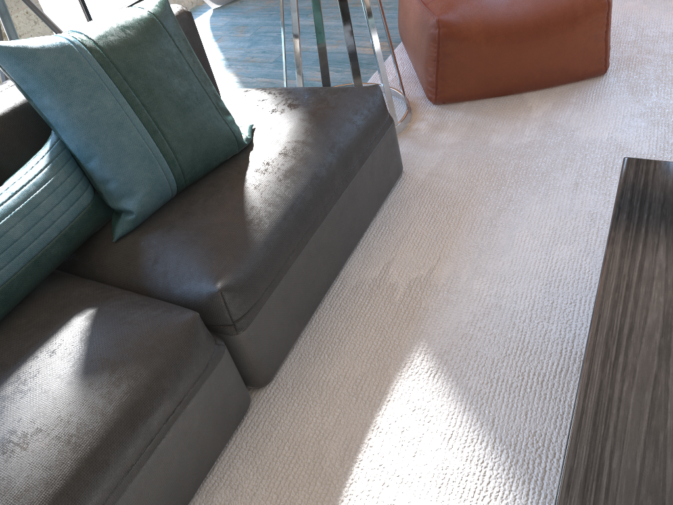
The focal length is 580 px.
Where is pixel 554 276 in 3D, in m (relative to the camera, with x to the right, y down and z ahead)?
(0.61, 0.07, 1.62)

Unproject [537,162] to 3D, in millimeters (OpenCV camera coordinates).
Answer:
(706, -316, 2050)

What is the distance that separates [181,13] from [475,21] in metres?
1.14

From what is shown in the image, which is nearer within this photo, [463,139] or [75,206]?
[75,206]

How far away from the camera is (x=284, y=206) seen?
4.90 feet

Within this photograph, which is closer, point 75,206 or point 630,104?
point 75,206

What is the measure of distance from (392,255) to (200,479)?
85 cm

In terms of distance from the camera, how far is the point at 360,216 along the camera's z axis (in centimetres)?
183

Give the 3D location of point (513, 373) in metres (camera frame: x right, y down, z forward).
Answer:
(0.43, 0.29, 1.41)

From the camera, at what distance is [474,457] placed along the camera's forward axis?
4.14 ft

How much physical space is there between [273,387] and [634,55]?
215cm

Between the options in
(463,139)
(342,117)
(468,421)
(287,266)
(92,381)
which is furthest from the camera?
(463,139)

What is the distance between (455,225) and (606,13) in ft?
3.78

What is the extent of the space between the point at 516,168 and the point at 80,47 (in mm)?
1417

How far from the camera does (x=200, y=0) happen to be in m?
4.07

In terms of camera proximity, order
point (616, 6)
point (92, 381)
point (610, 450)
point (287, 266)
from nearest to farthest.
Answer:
point (610, 450), point (92, 381), point (287, 266), point (616, 6)

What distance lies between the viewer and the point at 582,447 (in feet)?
3.05

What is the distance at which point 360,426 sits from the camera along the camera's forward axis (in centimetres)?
137

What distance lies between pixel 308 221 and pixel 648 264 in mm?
801

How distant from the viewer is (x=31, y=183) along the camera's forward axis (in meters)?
1.32

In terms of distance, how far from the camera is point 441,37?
2.28 m

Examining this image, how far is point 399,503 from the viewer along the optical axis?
47.8 inches
